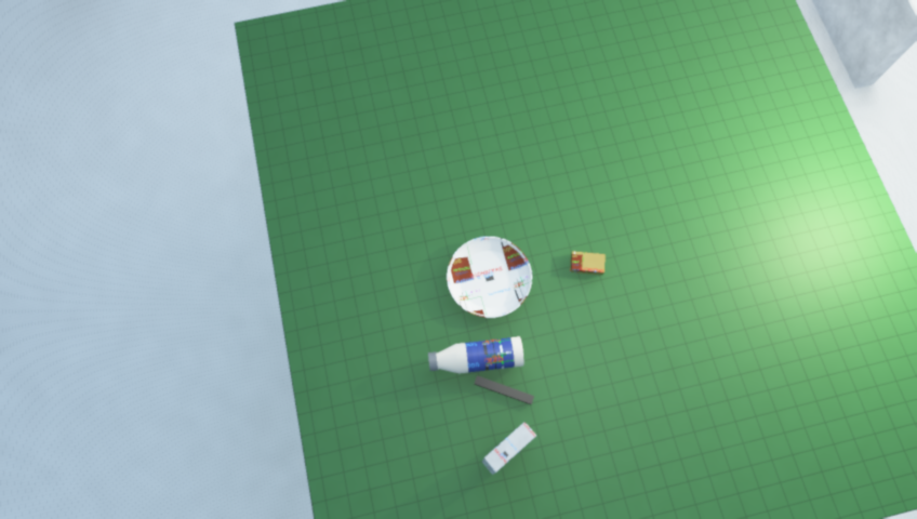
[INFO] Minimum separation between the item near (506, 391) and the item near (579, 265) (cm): 22.4
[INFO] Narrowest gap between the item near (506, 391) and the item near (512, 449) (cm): 4.3
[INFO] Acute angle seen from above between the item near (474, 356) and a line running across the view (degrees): 7
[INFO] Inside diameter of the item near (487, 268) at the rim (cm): 14.1
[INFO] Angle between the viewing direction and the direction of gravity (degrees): 19
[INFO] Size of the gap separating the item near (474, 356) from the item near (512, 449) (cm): 9.6
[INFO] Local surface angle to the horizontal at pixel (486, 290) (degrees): 0
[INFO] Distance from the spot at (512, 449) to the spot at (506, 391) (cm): 14.5
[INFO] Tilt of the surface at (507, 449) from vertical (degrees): 90
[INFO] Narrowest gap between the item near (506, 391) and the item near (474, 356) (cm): 0.8
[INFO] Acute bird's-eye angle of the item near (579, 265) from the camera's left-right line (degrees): 6
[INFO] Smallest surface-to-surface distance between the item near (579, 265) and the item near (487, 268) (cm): 6.9
